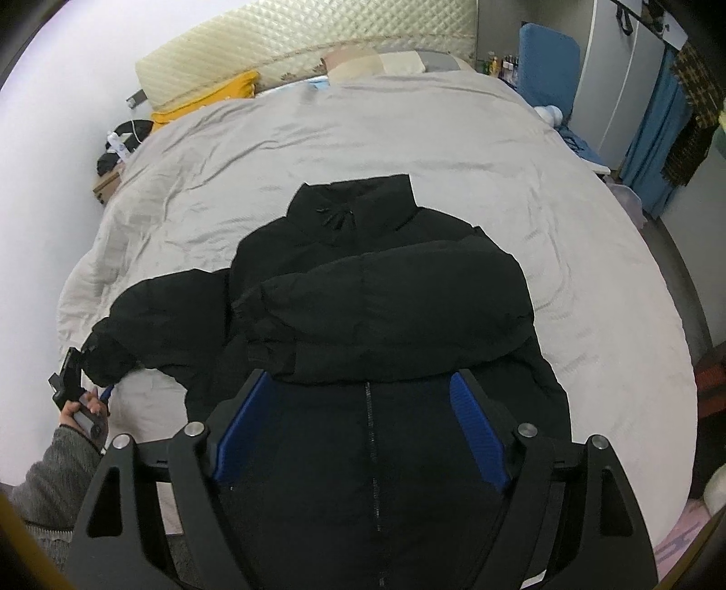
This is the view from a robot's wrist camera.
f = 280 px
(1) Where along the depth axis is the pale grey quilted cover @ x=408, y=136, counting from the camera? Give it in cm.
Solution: I'd say 65.8 centimetres.
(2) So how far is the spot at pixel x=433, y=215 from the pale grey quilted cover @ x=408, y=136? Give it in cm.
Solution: Looks like 36.0 centimetres.
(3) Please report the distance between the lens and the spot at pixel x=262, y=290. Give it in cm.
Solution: I'd estimate 37.2 centimetres.
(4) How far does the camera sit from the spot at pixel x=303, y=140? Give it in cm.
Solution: Maybe 69.9 centimetres.
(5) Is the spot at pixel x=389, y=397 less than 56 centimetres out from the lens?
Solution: Yes.
